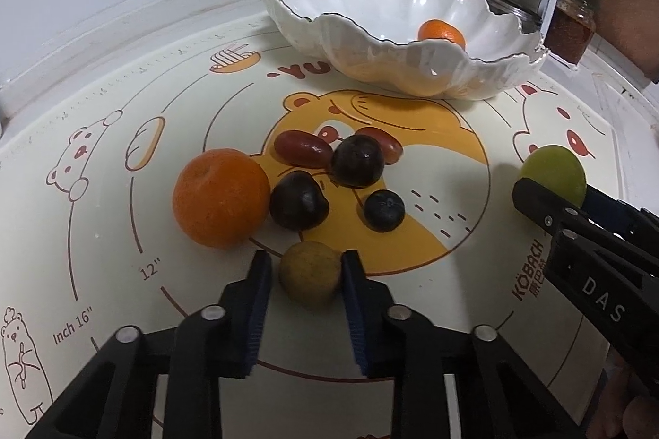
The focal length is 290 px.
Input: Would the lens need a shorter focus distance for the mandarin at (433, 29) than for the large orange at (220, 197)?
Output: no
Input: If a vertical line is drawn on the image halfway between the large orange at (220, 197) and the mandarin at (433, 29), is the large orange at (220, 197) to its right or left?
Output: left
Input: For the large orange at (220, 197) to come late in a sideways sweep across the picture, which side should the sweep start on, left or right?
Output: right
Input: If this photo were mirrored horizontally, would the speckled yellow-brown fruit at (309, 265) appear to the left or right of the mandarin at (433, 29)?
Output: right
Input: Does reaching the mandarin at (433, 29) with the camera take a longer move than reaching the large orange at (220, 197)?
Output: yes
